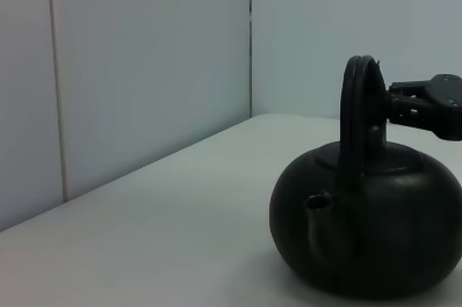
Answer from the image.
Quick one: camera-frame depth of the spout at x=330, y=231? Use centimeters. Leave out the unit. 42.6
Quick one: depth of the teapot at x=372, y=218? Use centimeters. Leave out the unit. 42.3
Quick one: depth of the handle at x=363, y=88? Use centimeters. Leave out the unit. 44.5
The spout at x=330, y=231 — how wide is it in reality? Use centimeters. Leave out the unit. 2.5
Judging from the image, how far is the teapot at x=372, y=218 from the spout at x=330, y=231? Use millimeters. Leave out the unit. 26
